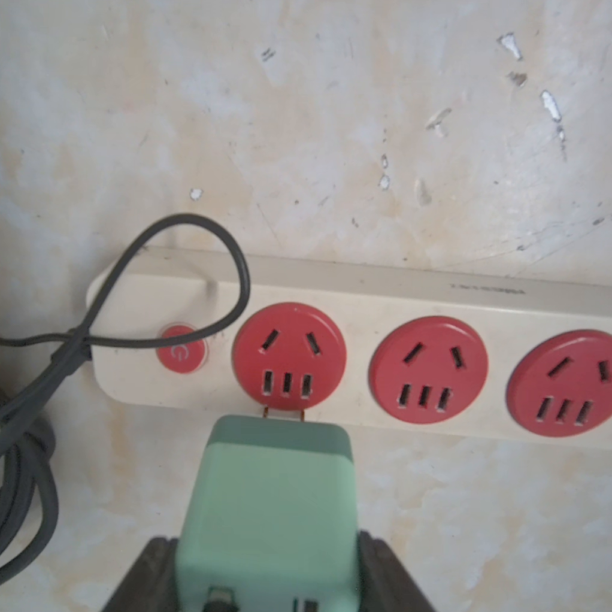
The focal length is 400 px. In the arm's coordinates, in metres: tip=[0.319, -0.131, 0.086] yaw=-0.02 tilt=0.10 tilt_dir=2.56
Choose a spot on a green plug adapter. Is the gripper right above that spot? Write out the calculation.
Green plug adapter: at (266, 545)
Going straight down, the gripper lands at: (253, 547)
Gap right in the picture: about 0.003 m
Gap up in the picture: about 0.010 m
Picture right, in the arm's axes = (cos(yaw), sin(yaw)) = (cos(-0.02), sin(-0.02)) = (1.000, -0.020)
Picture up, in the arm's axes = (-sin(yaw), cos(yaw)) = (0.020, 1.000)
Move = gap right * picture right + gap up * picture up = 0.003 * (1.000, -0.020) + 0.010 * (0.020, 1.000) = (0.003, 0.010) m
New position = tip + move = (0.319, -0.131) + (0.003, 0.010) = (0.322, -0.121) m
Length of the move = sqrt(0.003^2 + 0.010^2) = 0.010 m
Lined up (within 0.02 m)? 0.010 < 0.02, so yes
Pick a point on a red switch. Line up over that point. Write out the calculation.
Red switch: at (182, 358)
Going straight down, the gripper lands at: (253, 547)
Gap right in the picture: about -0.027 m
Gap up in the picture: about 0.019 m
Picture right, in the arm's axes = (cos(yaw), sin(yaw)) = (cos(-0.02), sin(-0.02)) = (1.000, -0.020)
Picture up, in the arm's axes = (-sin(yaw), cos(yaw)) = (0.020, 1.000)
Move = gap right * picture right + gap up * picture up = -0.027 * (1.000, -0.020) + 0.019 * (0.020, 1.000) = (-0.027, 0.020) m
New position = tip + move = (0.319, -0.131) + (-0.027, 0.020) = (0.292, -0.111) m
Length of the move = sqrt((-0.027)^2 + 0.020^2) = 0.034 m
Lined up before moving (within 0.02 m)? 0.034 >= 0.02, so no
